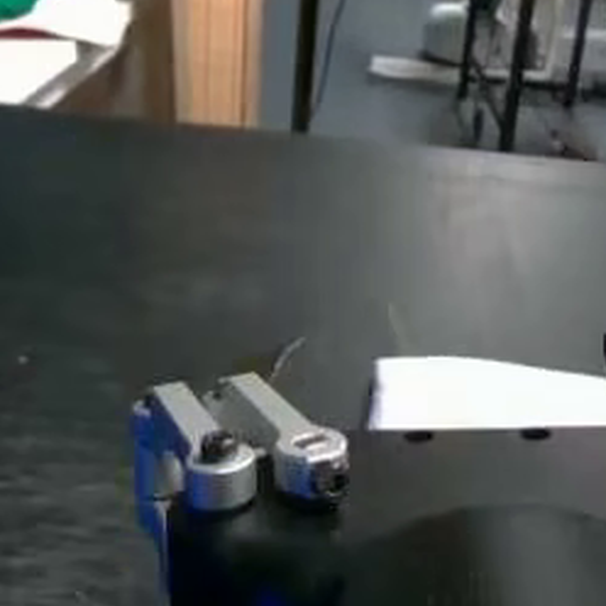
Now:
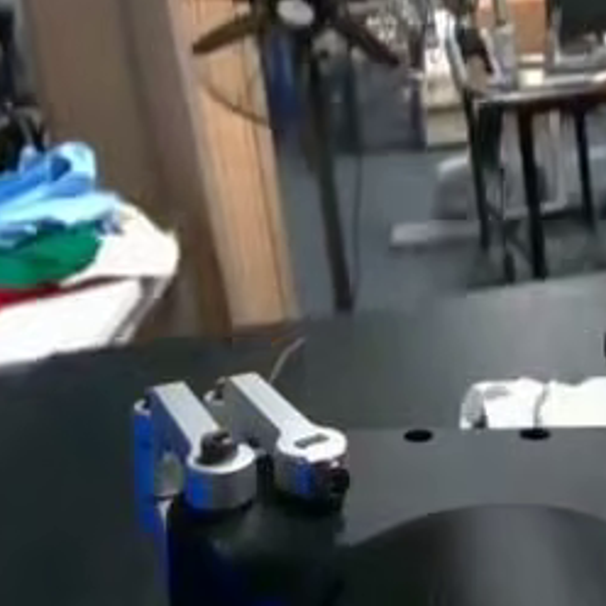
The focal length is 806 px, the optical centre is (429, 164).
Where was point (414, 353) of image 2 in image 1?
[340, 195]
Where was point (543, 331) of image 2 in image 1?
[484, 206]
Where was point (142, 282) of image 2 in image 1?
[81, 47]
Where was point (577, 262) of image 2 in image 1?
[546, 138]
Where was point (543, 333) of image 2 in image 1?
[483, 209]
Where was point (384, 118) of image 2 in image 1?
out of view
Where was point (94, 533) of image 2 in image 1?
out of view
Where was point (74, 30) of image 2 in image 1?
out of view
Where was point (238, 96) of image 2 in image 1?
out of view
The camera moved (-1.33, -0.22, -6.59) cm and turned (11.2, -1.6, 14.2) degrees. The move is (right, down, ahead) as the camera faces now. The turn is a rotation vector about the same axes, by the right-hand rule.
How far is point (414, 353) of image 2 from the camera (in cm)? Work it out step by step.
Match in image 1: (340, 195)
Lens distortion: small
With the camera's turn undone = (340, 195) rotated by (-11.2, 1.6, -14.2) degrees = (391, 373)
Parallax in x = 391 − 414 = -23 px
Pixels from centre = 391 − 429 = -38 px
Depth = (focal length × move right − pixels from centre × move ahead) / parallax = (806 × (-1.33) − (-38) × (-6.59)) / (-23) = (-1071.98 − 250.42) / (-23) = -1322.4 / (-23) = 57.5 cm
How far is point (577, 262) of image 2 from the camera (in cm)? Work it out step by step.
Match in image 1: (546, 138)
Lens distortion: small
With the camera's turn undone = (546, 138) rotated by (-11.2, 1.6, -14.2) degrees = (580, 264)
Parallax in x = 580 − 577 = 3 px, too small to triangulate
Estimated depth ≈ 321.3 cm
